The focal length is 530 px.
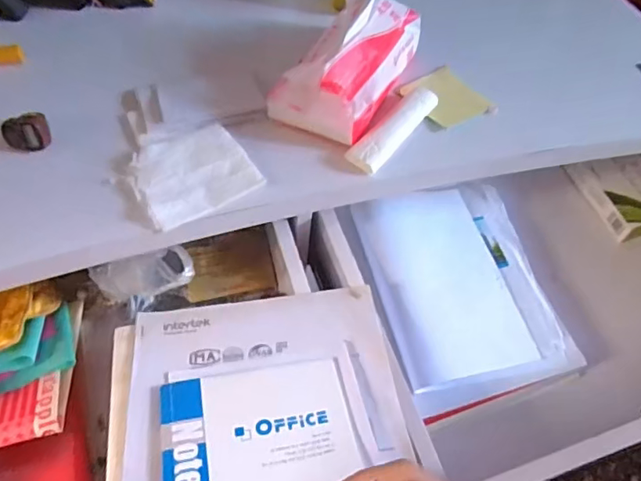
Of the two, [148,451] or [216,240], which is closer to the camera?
[148,451]

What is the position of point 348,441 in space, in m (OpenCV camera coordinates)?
(0.021, 0.152, 0.400)

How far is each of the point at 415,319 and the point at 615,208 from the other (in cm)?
29.8

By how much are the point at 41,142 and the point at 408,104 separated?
0.33 metres

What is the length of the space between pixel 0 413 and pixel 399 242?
385 millimetres

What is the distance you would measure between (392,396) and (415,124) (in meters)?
0.25

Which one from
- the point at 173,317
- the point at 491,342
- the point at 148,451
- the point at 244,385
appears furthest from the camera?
the point at 491,342

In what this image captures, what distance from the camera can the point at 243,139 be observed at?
48.2cm

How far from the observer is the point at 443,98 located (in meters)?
0.53

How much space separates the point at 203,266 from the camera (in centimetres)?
55.3

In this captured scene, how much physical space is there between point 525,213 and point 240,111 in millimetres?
374

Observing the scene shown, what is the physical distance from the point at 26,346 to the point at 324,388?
0.26m

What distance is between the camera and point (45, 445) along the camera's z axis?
43.3 centimetres

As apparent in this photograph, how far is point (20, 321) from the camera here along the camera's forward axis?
45.4 cm

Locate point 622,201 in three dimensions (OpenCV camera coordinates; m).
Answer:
(0.354, -0.045, 0.612)

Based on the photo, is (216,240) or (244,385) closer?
(244,385)

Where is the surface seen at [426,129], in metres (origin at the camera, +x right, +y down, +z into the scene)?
(0.104, -0.108, 0.515)

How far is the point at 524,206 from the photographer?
2.162ft

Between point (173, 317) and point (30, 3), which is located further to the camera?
point (30, 3)

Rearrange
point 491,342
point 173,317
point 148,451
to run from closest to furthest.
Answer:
1. point 148,451
2. point 173,317
3. point 491,342

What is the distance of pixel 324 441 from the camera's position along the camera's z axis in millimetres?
398

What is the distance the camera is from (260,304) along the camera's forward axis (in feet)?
1.60

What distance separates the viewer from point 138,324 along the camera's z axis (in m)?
0.46
